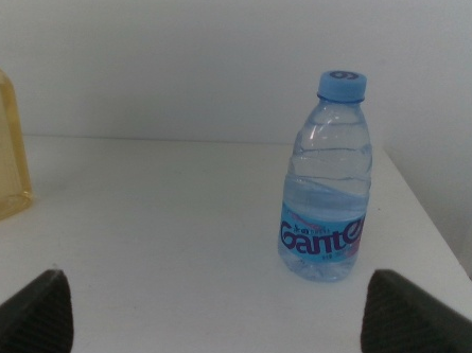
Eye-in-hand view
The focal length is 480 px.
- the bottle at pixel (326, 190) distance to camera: 35.2 cm
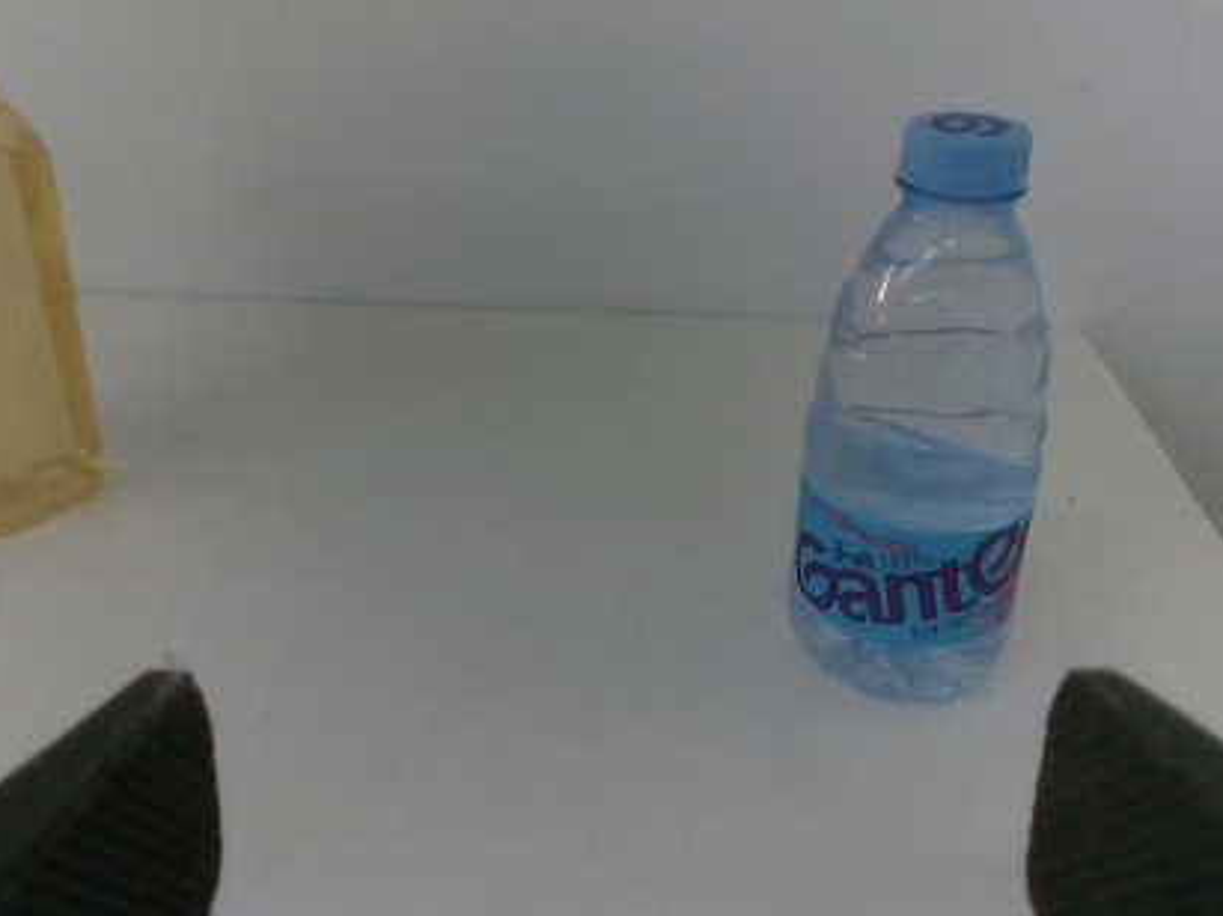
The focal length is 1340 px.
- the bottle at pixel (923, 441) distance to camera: 35.4 cm
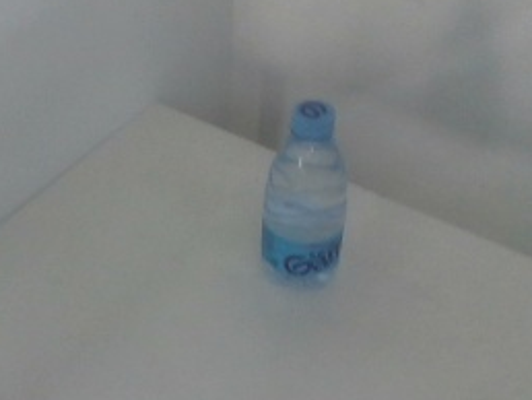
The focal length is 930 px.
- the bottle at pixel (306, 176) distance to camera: 68.6 cm
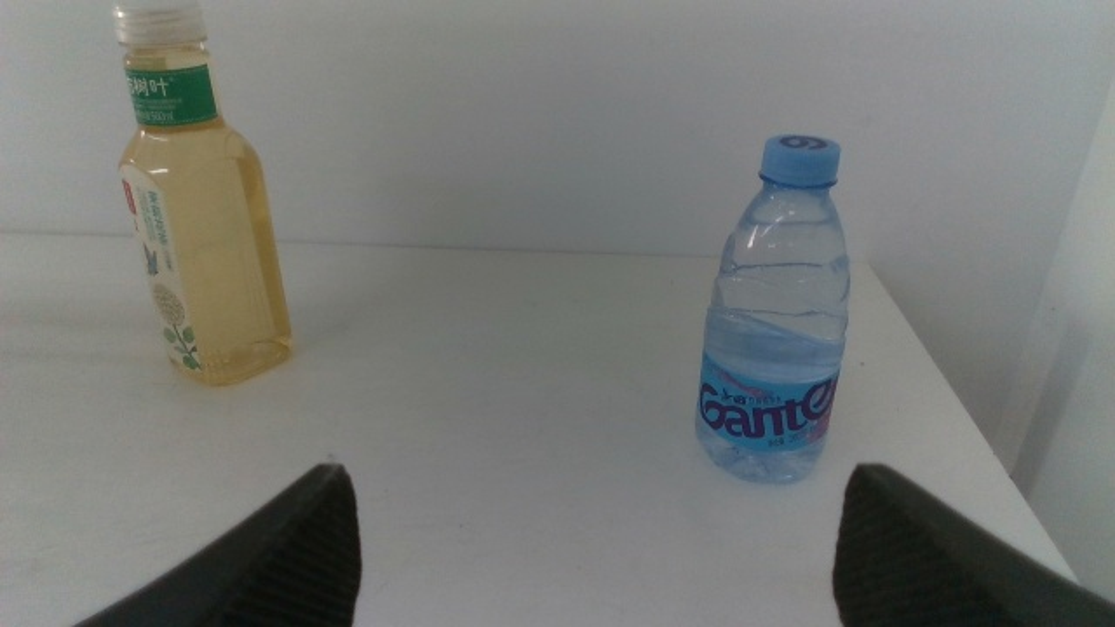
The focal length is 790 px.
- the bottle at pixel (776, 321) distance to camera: 35.1 cm
